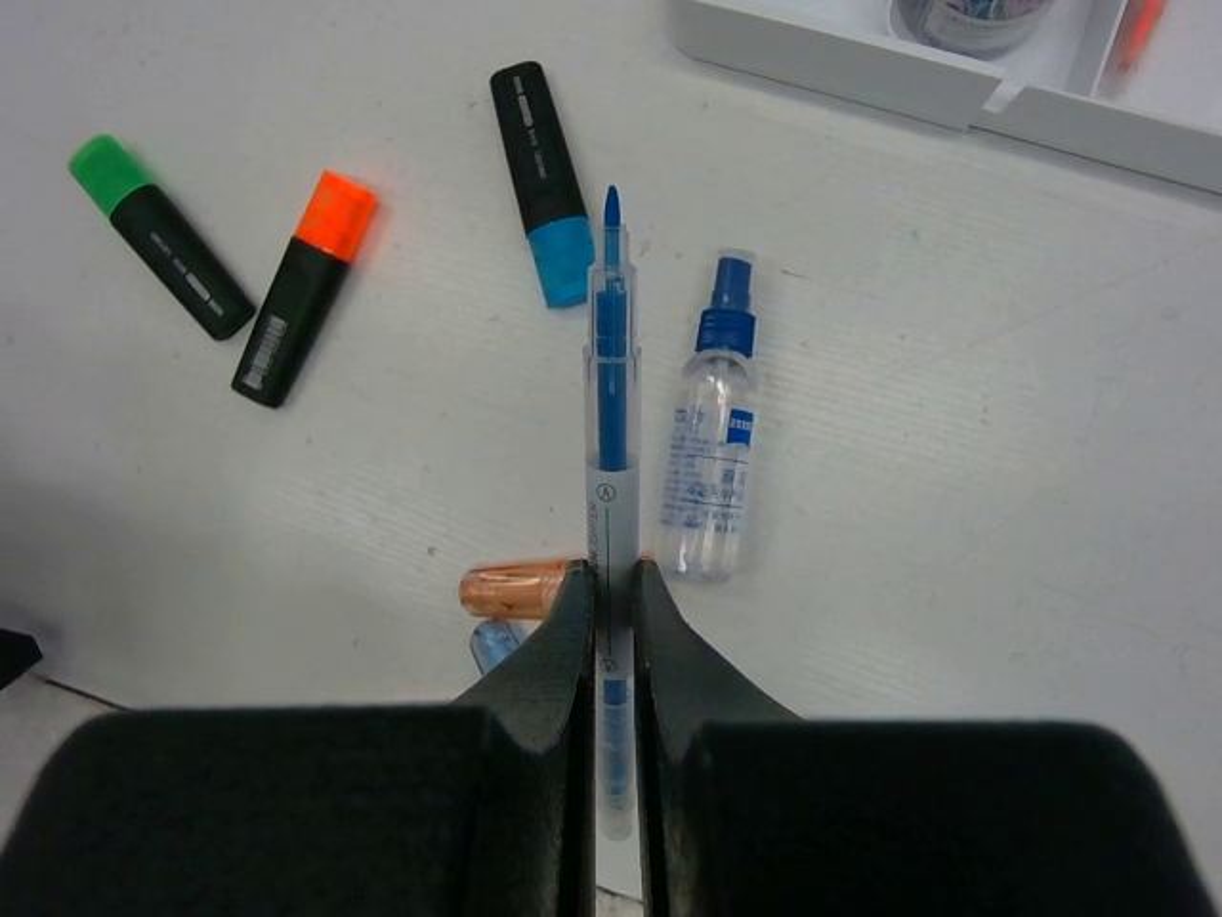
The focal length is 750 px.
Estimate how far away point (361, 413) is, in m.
0.33
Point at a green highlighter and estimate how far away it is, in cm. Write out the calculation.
Position in the image: (125, 191)
Edge pixels: (85, 146), (238, 327)
Apparent size = sqrt((238 - 85)^2 + (327 - 146)^2) = 237 px
Physical size ≈ 10.6 cm
Distance from the camera = focal length * physical size / apparent size = 750 * 10.6 / 237 = 33.5 cm
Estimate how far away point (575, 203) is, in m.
0.31
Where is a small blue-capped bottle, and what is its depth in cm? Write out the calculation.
Position in the image: (715, 411)
Edge pixels: (696, 577), (730, 252)
Apparent size = sqrt((730 - 696)^2 + (577 - 252)^2) = 327 px
Physical size ≈ 12.9 cm
Distance from the camera = focal length * physical size / apparent size = 750 * 12.9 / 327 = 29.6 cm
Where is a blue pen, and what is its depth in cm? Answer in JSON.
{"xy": [613, 354], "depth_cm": 12.3}
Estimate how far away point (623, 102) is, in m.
0.32
